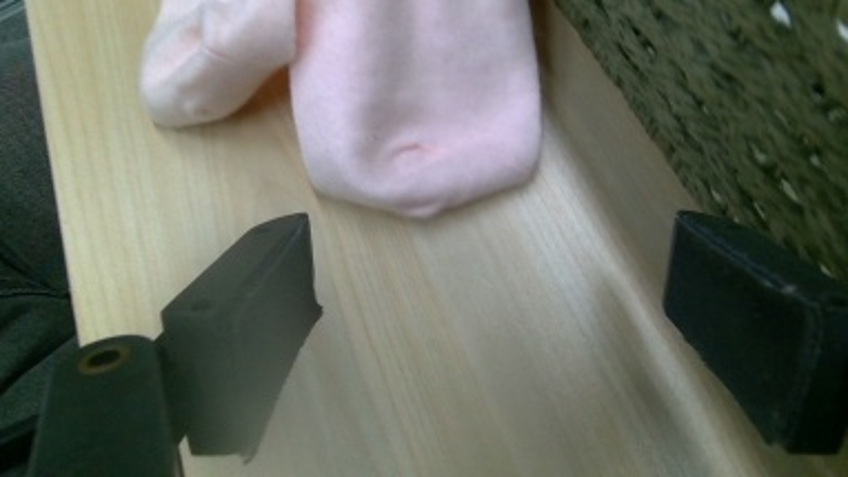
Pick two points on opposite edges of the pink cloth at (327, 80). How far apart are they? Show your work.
Physical size ≈ 12.3 cm
Opposite edges: (143, 80), (536, 80)
Size in the image = 536 - 143 = 393 px
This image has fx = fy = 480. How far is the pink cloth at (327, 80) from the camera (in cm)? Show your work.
Distance from the camera = focal length × physical size / size in the image = 480 × 12.3 / 393 = 15.0 cm
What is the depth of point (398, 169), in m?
0.14
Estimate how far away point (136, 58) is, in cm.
18.2
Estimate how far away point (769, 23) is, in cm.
8.2
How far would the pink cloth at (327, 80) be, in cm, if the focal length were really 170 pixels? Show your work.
Distance from the camera = focal length × physical size / size in the image = 170 × 12.3 / 393 = 5.3 cm
